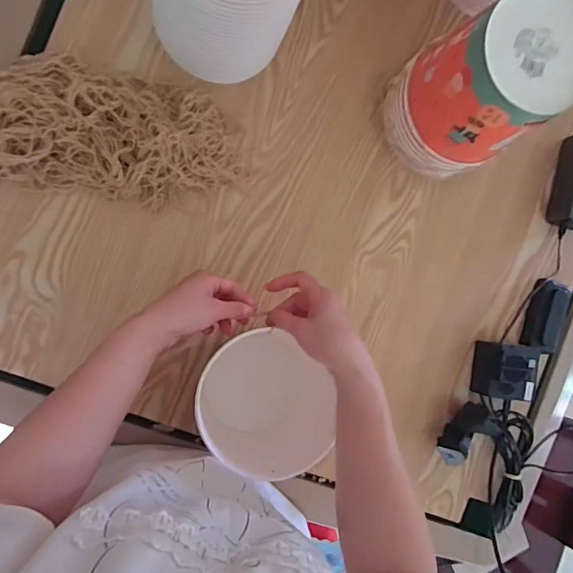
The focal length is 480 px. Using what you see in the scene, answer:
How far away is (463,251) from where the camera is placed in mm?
727

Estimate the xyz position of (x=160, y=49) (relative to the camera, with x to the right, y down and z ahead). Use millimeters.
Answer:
(-162, -299, 617)

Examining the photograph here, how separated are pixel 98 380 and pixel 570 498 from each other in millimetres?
1182

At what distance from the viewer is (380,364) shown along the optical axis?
2.223 ft

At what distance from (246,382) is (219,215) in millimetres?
222

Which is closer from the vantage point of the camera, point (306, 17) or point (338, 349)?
point (338, 349)

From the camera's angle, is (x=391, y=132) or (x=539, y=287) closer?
(x=391, y=132)

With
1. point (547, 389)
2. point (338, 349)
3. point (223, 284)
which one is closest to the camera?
point (338, 349)

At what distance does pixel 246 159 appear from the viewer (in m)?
0.639

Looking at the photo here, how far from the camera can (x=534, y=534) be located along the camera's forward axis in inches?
47.64

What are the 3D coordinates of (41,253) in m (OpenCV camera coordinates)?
(-0.303, -0.040, 0.574)

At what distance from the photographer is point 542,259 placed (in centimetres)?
74.1

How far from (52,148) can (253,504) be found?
1.489 ft

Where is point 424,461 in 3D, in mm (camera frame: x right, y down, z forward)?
(194, 249, 684)

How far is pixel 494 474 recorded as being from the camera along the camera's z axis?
2.338 ft

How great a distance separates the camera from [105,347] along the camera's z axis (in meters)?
0.429

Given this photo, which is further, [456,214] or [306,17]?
[456,214]

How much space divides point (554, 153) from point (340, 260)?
0.367 m

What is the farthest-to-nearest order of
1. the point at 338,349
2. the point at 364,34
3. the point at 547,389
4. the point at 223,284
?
the point at 547,389 → the point at 364,34 → the point at 223,284 → the point at 338,349

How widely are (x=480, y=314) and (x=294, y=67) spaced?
0.436 meters

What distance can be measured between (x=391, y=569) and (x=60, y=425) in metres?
0.314

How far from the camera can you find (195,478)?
1.432 feet

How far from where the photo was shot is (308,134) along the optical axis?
0.658 meters
